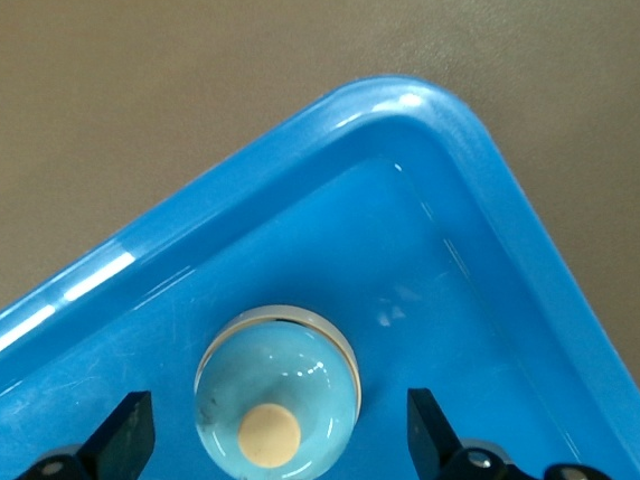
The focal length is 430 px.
Operator: What's the camera's distance to the point at (x=107, y=196)?
Robot: about 17.4 centimetres
Operator: What's the camera's distance to the point at (x=152, y=15)?
Robot: about 16.7 centimetres
Operator: What's the camera's distance to the point at (x=228, y=80)?
Robot: about 17.0 centimetres
Operator: What's the camera's distance to the point at (x=463, y=195)?
Robot: about 14.8 centimetres
Operator: What's the camera's distance to the point at (x=236, y=128)?
Robot: about 17.1 centimetres
Operator: What's the camera's distance to the point at (x=163, y=75)?
Robot: about 16.9 centimetres
Operator: Tell me how far into the scene the point at (x=302, y=337) sits, measured from the camera.
Robot: about 15.4 centimetres
